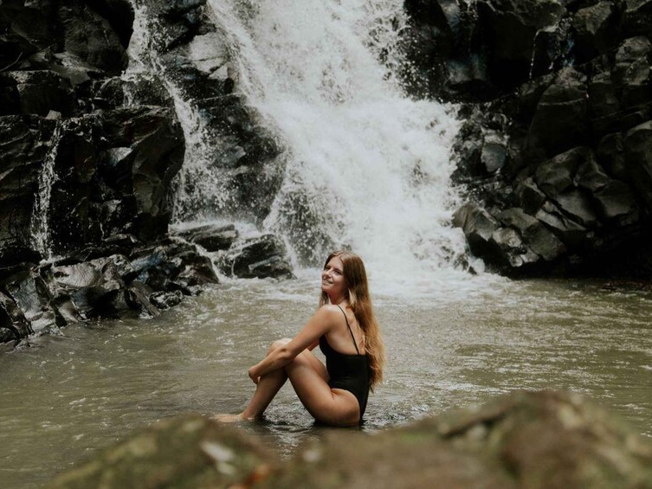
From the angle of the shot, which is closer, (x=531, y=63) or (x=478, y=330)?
(x=478, y=330)

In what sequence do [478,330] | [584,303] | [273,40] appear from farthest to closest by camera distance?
[273,40], [584,303], [478,330]

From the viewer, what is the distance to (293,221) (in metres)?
18.3

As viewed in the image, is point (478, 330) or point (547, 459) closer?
point (547, 459)

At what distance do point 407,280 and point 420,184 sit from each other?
5862 millimetres

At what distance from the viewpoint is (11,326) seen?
10151 millimetres

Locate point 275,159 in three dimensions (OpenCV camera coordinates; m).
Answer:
(-1.52, -2.56, 19.26)

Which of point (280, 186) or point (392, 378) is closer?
point (392, 378)

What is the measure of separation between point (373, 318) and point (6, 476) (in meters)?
3.20

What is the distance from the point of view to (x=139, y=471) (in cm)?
171

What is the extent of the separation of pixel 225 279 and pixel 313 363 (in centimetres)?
1031

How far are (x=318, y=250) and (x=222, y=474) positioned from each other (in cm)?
1626

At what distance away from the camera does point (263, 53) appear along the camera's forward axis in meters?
23.3

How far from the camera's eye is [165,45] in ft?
67.1

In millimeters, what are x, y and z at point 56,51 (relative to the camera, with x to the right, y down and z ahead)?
(-6833, -4898, 16127)

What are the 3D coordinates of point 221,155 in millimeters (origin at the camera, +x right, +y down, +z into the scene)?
(-3113, -2648, 18944)

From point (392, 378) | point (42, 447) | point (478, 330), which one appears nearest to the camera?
point (42, 447)

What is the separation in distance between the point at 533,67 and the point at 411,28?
5626 millimetres

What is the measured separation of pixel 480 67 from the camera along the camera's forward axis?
907 inches

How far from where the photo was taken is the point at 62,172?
13.5 metres

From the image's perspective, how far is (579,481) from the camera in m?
1.42

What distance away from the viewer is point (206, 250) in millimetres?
16584

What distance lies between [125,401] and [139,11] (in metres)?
17.3
